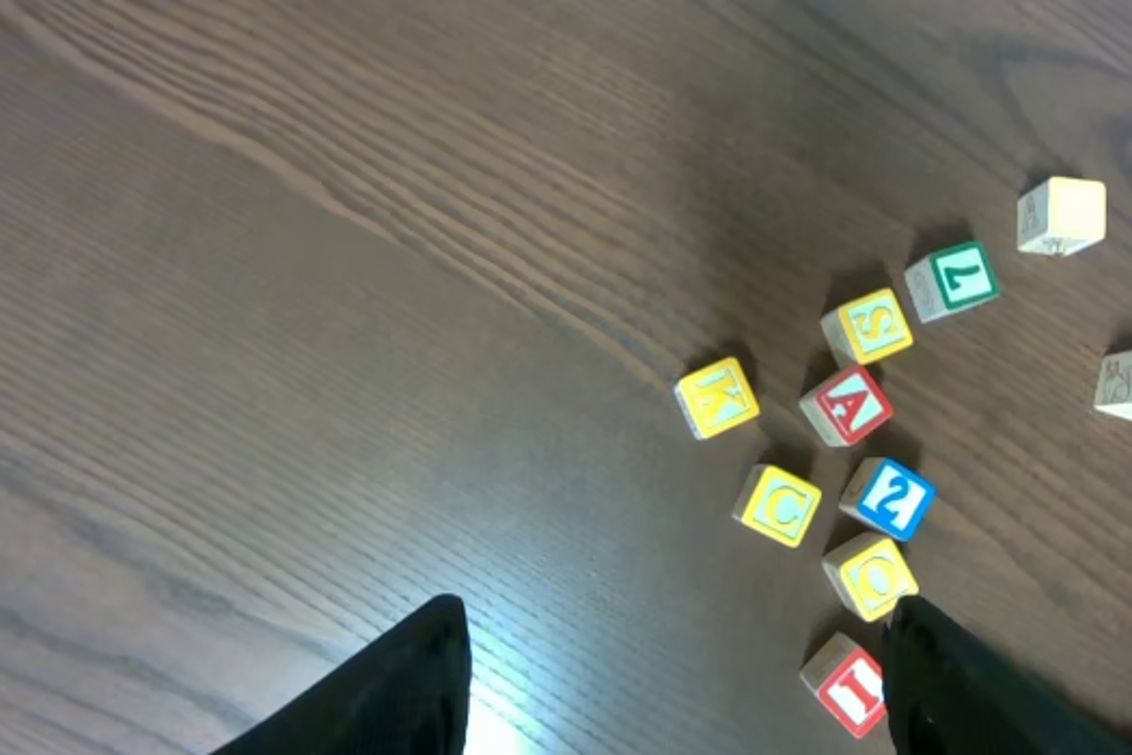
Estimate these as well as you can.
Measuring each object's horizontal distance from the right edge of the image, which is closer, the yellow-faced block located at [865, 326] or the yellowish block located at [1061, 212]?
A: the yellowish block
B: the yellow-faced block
A
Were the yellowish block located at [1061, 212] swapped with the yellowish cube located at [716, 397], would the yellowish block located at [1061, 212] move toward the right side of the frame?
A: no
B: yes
A
